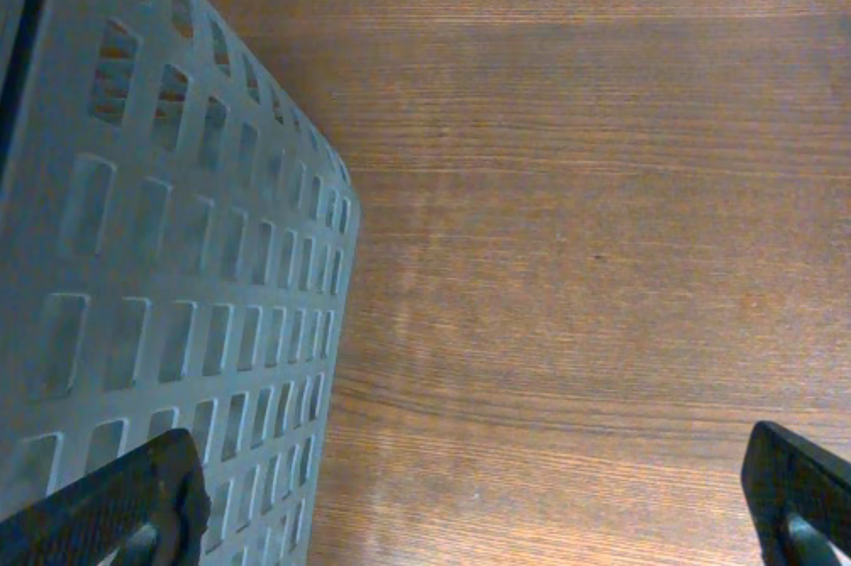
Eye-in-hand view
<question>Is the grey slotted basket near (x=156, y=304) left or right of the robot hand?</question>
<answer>left</answer>
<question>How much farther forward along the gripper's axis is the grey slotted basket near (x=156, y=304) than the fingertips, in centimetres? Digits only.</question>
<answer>7.9</answer>
